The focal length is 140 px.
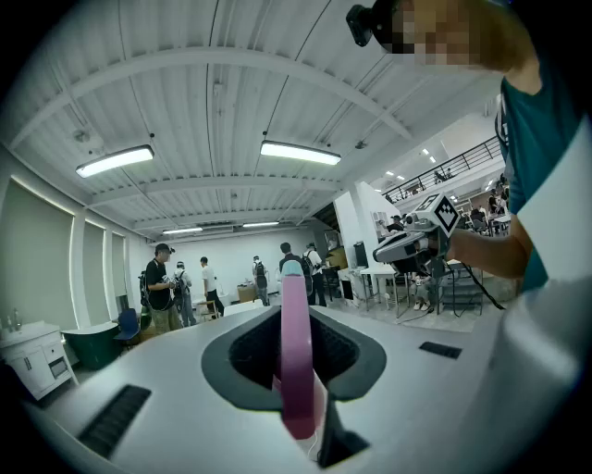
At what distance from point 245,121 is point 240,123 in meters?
0.065

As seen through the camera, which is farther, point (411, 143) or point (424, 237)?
point (411, 143)

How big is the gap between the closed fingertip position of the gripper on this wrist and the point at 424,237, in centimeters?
29.1

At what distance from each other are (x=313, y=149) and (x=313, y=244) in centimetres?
253.1

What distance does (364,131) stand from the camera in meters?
1.898

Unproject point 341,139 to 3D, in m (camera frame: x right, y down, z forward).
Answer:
(0.799, -1.706, 2.078)

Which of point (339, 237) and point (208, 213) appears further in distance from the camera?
point (339, 237)

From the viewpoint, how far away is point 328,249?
16.054 feet

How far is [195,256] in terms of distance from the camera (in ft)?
15.356

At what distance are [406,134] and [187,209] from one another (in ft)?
17.281

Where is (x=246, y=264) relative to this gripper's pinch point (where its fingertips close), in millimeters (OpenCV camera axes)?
(-1962, 1023, 5195)

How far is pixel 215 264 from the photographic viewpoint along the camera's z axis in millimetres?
4909

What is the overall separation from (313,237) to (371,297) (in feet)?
12.873

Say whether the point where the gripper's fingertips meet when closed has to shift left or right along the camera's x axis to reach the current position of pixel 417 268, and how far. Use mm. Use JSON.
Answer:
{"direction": "right", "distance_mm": 278}

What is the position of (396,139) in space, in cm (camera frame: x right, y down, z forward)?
(196.3, -191.6, 204.7)

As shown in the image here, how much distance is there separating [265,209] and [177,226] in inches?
117.57

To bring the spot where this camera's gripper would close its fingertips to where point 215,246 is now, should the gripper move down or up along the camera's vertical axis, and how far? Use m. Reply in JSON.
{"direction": "down", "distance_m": 0.319}

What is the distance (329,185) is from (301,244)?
323.0 cm

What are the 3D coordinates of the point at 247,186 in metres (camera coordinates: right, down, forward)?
(-0.961, -1.008, 2.603)

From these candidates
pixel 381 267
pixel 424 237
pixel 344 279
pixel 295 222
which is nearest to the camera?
pixel 424 237

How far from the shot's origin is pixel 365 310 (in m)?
2.625

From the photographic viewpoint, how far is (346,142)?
84.62 inches

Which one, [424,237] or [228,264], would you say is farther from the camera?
[228,264]

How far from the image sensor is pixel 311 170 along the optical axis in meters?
2.952

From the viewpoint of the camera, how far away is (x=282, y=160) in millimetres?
2415

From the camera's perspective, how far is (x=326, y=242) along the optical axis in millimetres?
4961

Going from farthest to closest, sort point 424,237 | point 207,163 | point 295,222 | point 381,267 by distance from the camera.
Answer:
point 295,222 > point 381,267 > point 207,163 > point 424,237
